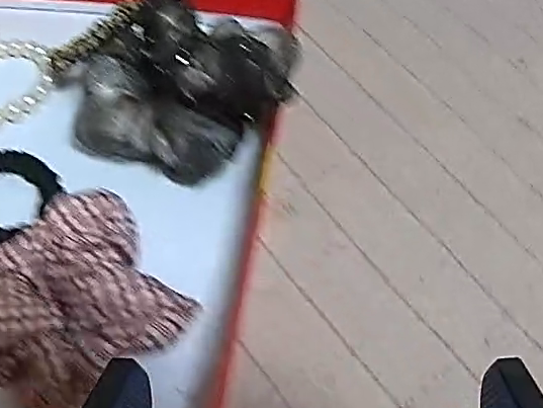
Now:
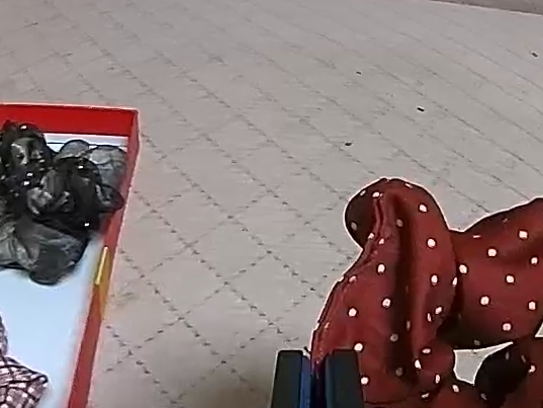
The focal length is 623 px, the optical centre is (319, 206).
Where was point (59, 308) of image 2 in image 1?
[202, 215]
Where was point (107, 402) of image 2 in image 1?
[260, 336]
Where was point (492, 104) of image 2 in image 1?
out of view
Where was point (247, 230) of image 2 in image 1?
[421, 144]
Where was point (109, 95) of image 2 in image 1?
out of view
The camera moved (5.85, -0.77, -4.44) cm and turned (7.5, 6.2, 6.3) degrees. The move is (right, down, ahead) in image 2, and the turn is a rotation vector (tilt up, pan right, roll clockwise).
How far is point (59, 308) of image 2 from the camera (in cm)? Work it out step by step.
In image 1: (202, 215)
Lens distortion: too large to triangulate
Depth by eye ≈ 29.3 cm
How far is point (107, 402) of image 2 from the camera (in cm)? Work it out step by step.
In image 1: (260, 336)
Lens distortion: too large to triangulate
Depth by eye ≈ 26.5 cm
